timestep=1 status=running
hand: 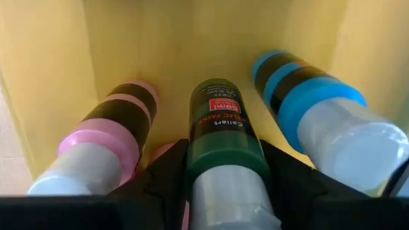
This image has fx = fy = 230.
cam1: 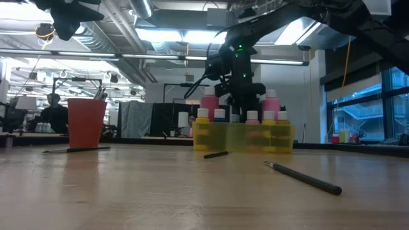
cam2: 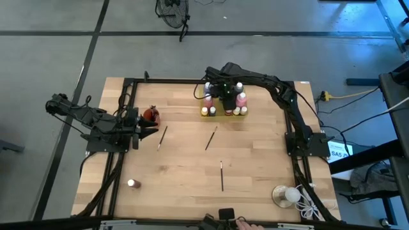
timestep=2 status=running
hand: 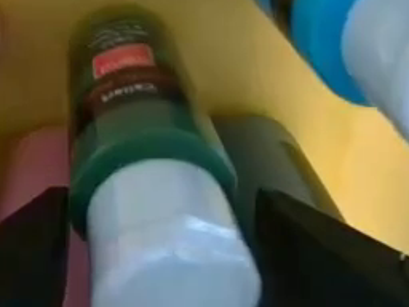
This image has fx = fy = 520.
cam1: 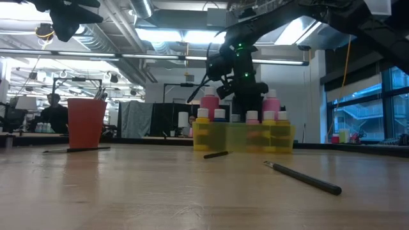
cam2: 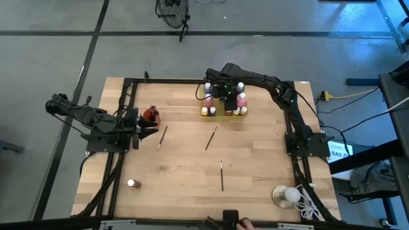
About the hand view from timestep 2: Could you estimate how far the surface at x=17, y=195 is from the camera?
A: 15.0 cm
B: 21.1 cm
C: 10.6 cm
A

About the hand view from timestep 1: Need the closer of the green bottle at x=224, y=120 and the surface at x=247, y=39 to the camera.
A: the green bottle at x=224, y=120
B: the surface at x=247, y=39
A

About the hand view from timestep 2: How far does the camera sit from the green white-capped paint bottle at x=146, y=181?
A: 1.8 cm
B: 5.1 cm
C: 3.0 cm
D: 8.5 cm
D

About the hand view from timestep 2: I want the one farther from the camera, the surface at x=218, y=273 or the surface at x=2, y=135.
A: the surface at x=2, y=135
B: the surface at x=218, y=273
A

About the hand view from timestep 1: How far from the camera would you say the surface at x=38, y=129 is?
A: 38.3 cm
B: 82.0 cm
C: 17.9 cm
C

